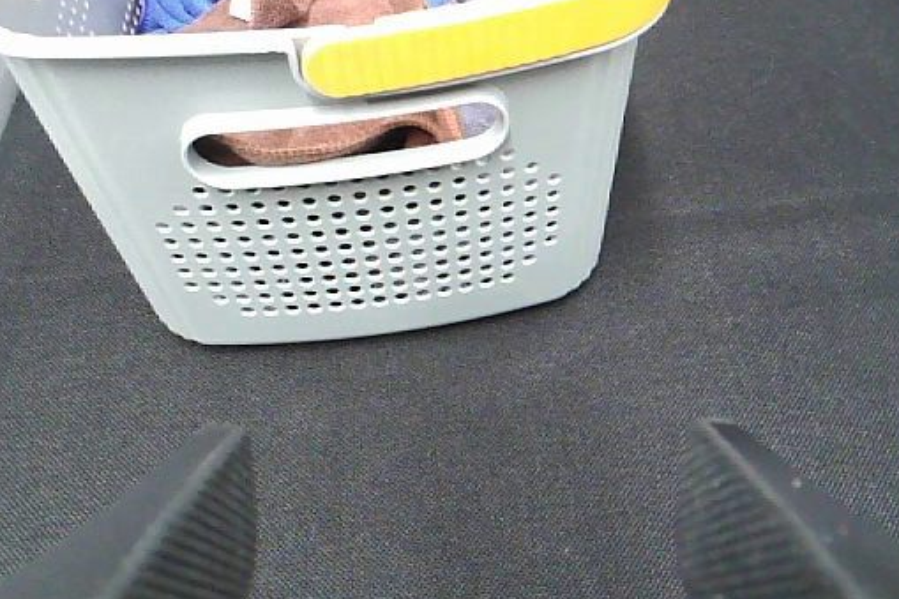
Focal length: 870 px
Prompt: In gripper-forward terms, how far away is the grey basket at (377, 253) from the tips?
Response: 10.1 inches

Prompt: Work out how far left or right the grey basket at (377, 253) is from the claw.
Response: left by 1.3 inches

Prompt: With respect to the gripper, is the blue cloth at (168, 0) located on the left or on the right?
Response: left

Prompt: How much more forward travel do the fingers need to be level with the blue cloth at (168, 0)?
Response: 16.3 inches

